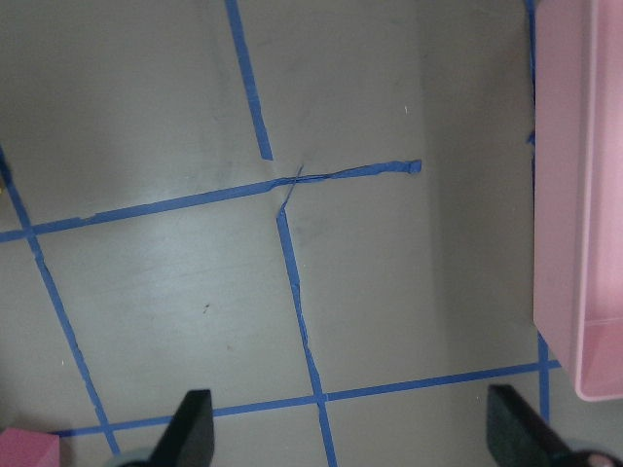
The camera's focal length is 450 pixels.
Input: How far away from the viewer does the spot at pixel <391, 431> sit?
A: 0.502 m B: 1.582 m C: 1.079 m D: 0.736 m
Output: A
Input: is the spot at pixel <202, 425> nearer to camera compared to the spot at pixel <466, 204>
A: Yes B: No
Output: A
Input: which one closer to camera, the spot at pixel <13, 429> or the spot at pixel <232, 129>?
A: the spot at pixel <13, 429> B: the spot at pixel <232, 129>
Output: B
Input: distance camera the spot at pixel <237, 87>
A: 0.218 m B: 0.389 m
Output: B
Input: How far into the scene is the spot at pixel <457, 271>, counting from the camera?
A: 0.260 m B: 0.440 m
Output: B
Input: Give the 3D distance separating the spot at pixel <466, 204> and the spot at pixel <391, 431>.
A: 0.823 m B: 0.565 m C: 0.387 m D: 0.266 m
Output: D
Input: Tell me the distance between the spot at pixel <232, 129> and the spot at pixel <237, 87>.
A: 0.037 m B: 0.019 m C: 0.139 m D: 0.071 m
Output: A
